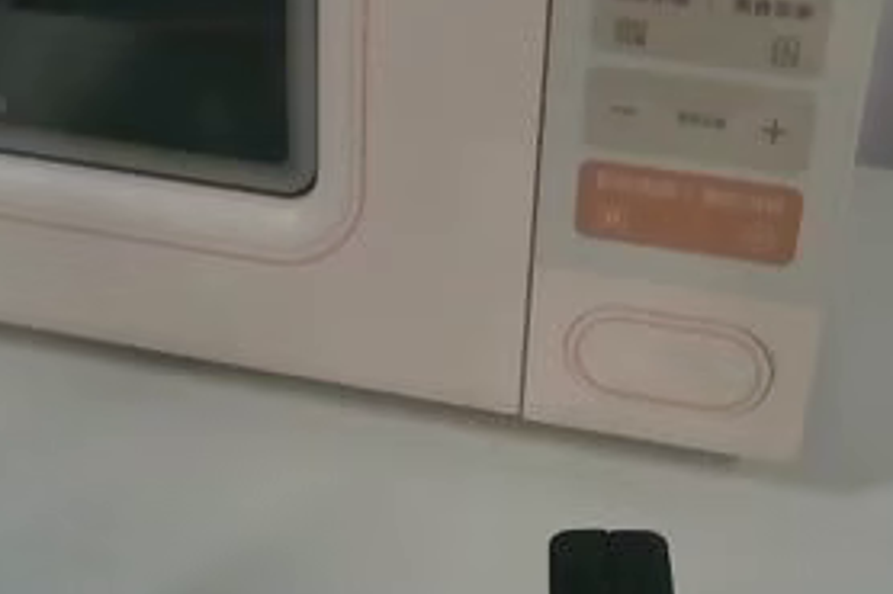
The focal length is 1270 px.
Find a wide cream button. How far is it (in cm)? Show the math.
Pixel: (672, 361)
Opposite edges: (565, 345), (772, 375)
Size in the image = √((772 - 565)² + (375 - 345)²) = 209 px
Actual size ≈ 5.8 cm
Distance from the camera = focal length · actual size / size in the image = 1270 · 5.8 / 209 = 35.2 cm
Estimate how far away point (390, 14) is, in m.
0.333
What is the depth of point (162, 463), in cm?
36.1
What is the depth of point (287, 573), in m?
0.327
